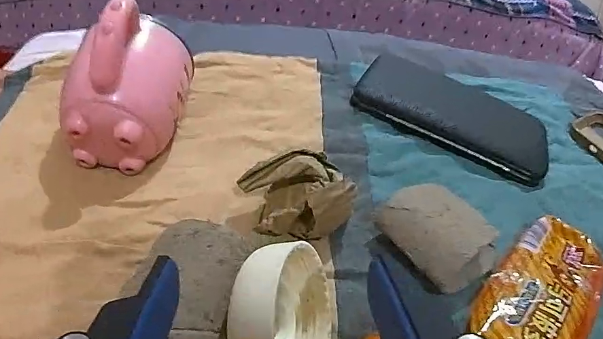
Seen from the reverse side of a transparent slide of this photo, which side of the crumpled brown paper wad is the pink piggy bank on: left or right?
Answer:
right
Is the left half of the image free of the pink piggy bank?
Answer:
no
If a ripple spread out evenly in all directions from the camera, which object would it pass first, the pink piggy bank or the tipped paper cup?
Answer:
the tipped paper cup
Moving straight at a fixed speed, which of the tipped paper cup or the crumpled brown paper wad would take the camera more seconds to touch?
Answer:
the crumpled brown paper wad
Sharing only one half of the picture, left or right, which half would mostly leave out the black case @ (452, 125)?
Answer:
left
